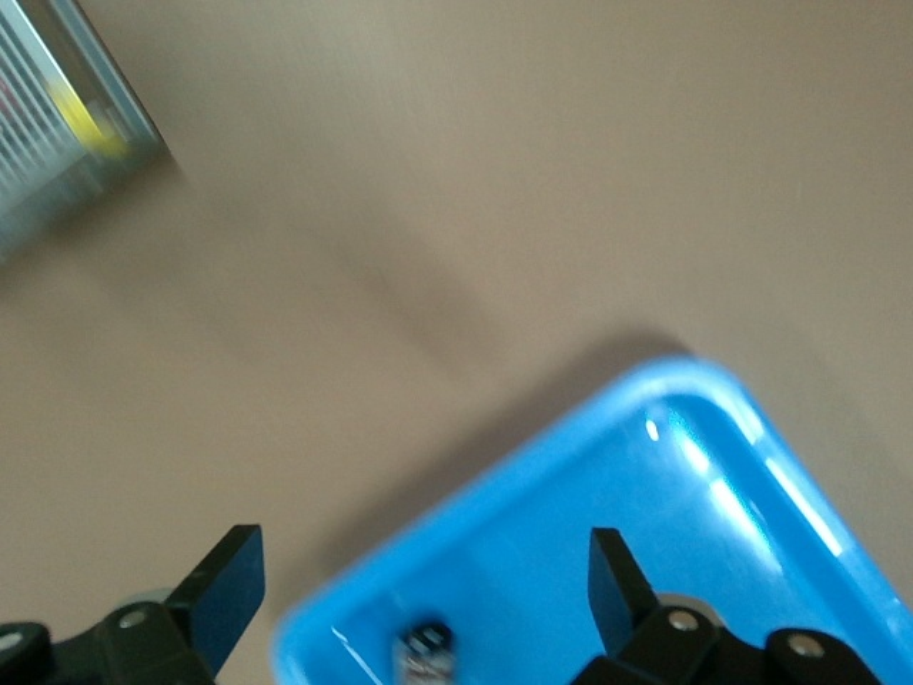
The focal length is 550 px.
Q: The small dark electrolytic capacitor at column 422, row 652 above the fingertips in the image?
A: no
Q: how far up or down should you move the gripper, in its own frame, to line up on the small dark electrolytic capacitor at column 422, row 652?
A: down by 9.7 cm
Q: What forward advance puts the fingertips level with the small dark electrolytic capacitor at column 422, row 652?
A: 9.8 cm
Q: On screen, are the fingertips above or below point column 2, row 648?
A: above
